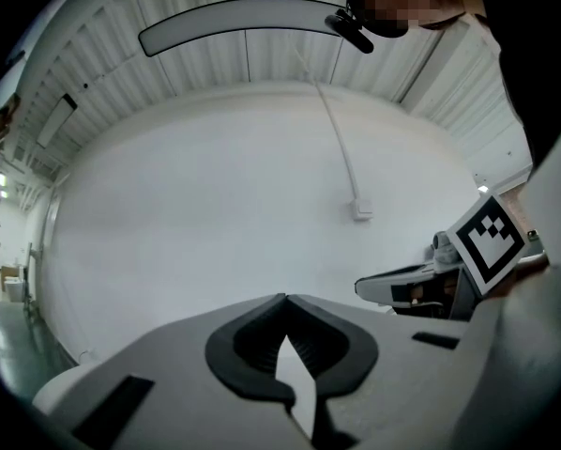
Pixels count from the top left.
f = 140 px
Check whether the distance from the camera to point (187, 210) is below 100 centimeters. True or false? true
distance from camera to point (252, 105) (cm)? 69.2 centimeters
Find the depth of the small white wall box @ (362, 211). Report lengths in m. 0.553 meters
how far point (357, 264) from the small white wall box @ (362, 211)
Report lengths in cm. 22.4 centimeters
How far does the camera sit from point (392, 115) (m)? 0.806 meters
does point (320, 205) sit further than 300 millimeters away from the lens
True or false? true
